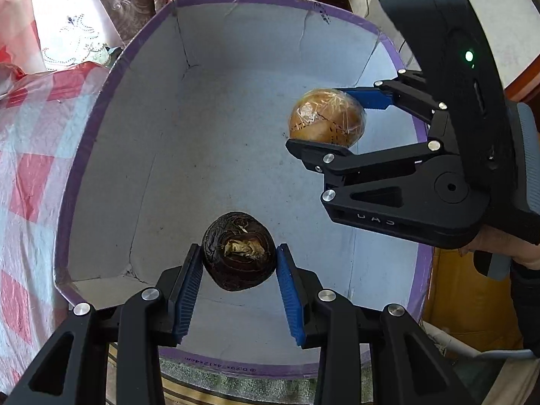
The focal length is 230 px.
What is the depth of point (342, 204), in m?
0.102
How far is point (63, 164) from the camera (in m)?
0.142
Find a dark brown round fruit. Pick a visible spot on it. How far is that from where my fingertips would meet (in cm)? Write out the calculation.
Where the fingertips would meet: pixel (239, 254), depth: about 13.1 cm
Dark brown round fruit: pixel (239, 254), depth: about 10.9 cm
Ahead = object depth - fingertip depth = 10.9 - 13.1 = -2.2 cm
Right of the fingertips: about 0.0 cm
Down from the fingertips: about -0.6 cm
Straight-line distance = sqrt(ahead^2 + right^2 + down^2) = sqrt((-2.2)^2 + 0.0^2 + (-0.6)^2) = 2.3 cm
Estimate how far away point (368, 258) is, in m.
0.205
